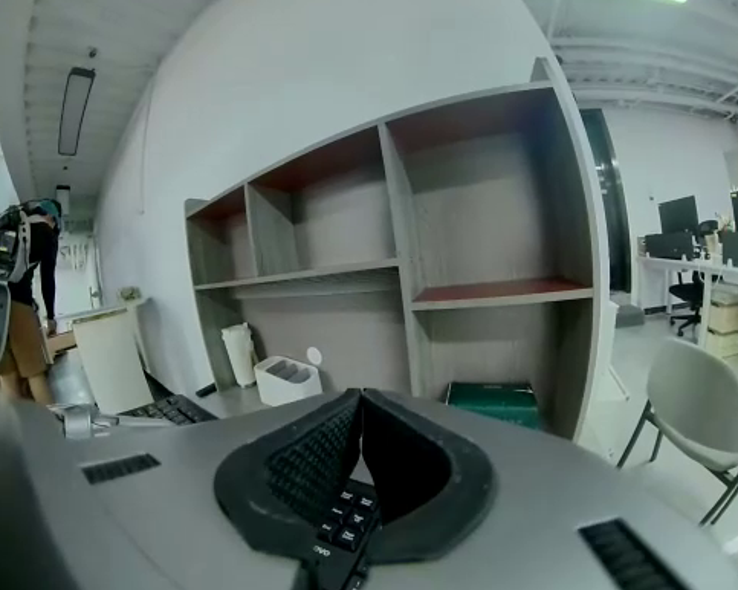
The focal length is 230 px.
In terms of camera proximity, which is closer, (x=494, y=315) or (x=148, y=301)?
(x=494, y=315)

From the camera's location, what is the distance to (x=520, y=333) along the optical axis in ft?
1.265

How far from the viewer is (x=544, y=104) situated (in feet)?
0.726

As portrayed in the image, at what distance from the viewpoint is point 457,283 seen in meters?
0.420

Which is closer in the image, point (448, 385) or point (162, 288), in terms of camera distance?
point (448, 385)

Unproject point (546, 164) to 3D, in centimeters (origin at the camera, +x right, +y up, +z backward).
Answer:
(30.0, 21.2, -29.7)

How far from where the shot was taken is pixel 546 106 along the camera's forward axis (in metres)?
0.222

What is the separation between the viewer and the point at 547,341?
1.200ft

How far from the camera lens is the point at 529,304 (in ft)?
1.216

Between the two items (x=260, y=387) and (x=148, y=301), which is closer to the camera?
(x=260, y=387)

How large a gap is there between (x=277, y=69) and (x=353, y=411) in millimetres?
865

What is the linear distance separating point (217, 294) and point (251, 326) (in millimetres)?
148

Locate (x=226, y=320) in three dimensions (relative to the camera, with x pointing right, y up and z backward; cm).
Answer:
(-45.6, -8.7, -67.0)

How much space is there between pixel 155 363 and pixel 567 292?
223.3cm

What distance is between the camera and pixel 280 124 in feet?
1.672

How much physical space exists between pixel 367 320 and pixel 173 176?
1154 millimetres

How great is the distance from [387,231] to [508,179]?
24.8cm

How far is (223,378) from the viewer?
649 millimetres

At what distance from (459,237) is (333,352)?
393mm

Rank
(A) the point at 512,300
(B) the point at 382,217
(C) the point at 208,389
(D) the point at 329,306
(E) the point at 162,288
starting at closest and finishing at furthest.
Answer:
(A) the point at 512,300, (B) the point at 382,217, (D) the point at 329,306, (C) the point at 208,389, (E) the point at 162,288

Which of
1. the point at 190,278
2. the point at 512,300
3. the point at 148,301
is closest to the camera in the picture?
the point at 512,300

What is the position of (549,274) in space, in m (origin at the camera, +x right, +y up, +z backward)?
(0.318, 0.031, -0.348)

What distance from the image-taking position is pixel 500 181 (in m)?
0.350
